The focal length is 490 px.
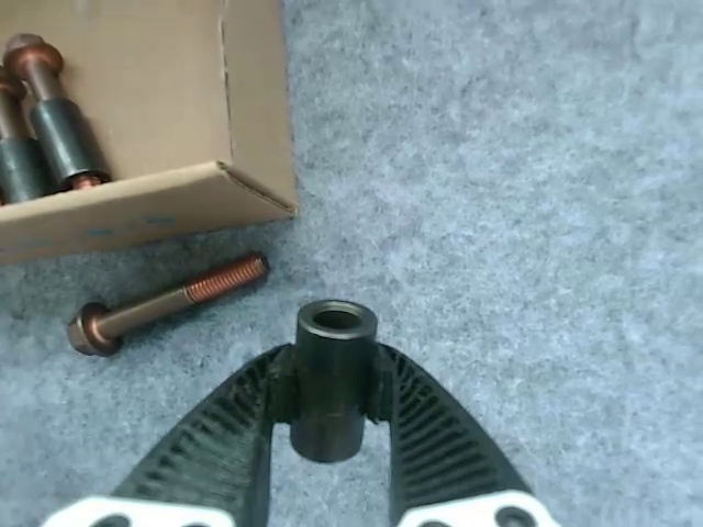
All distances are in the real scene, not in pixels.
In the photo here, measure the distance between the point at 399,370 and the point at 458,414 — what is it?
0.02 m

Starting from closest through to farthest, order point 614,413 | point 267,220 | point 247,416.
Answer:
point 247,416 < point 614,413 < point 267,220

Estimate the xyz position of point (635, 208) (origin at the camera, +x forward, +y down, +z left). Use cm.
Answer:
(15.1, -1.7, -8.2)

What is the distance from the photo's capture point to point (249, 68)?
14.8 centimetres

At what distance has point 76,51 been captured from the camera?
0.21 meters

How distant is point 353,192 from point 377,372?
0.259 ft

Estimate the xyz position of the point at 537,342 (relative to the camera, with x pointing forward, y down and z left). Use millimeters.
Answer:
(153, 24, -54)

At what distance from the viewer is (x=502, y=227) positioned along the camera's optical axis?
0.16 metres

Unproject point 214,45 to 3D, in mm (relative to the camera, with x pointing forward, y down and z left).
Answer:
(191, -84, 57)

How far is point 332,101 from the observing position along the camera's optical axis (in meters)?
0.18

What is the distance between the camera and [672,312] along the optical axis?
145mm

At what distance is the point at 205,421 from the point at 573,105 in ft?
0.47

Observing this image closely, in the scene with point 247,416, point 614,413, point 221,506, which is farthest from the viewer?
point 614,413

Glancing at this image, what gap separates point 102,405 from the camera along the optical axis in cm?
18.7

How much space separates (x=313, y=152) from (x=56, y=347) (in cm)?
12.7

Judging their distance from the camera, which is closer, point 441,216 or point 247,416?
point 247,416

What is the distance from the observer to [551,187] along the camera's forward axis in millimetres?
157

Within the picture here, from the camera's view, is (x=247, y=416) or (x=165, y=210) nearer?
(x=247, y=416)

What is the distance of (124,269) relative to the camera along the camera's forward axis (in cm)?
19.1

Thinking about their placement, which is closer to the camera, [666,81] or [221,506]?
[221,506]

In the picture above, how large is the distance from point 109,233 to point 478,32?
143mm

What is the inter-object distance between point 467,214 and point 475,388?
0.06 m

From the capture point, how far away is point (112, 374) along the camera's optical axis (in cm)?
18.7
